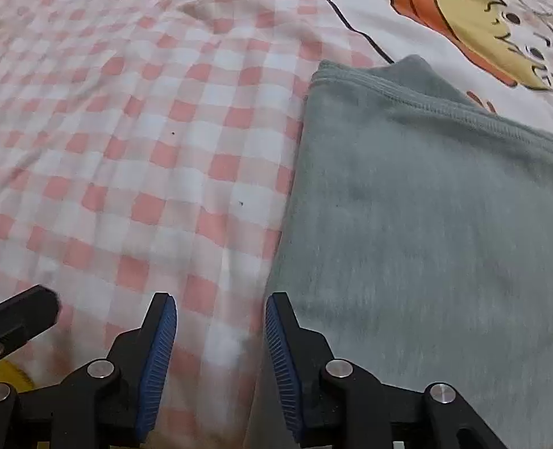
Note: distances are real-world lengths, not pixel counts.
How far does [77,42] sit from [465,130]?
325 mm

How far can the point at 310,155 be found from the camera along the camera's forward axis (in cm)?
17.6

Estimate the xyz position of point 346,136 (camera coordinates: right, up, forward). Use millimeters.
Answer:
(38, 46, 179)

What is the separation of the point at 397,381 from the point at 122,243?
0.15m

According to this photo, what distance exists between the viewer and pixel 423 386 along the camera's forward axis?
12.8cm

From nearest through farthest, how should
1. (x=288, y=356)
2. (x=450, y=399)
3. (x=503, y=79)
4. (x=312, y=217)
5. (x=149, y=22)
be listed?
1. (x=450, y=399)
2. (x=288, y=356)
3. (x=312, y=217)
4. (x=503, y=79)
5. (x=149, y=22)

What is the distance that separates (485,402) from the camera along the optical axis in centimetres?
12.1

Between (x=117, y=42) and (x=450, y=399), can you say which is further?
(x=117, y=42)

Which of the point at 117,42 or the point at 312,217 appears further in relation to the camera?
the point at 117,42

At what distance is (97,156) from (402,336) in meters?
0.19

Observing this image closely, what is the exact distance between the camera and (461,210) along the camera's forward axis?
156 millimetres

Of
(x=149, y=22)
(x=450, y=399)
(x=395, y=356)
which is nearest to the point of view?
(x=450, y=399)

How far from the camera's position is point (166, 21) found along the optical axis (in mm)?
253

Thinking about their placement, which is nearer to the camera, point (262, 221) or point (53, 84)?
point (262, 221)

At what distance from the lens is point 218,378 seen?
0.474 ft

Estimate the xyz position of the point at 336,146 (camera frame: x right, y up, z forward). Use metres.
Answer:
(0.032, 0.040, 0.178)

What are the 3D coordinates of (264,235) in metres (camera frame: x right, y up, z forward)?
(-0.006, -0.005, 0.164)

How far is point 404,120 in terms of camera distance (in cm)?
17.4

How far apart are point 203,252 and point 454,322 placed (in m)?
0.12

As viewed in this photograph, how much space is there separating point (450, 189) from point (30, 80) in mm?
338

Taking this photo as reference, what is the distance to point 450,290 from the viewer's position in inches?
5.61

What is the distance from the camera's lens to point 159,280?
159mm

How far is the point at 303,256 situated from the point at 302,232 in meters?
0.01
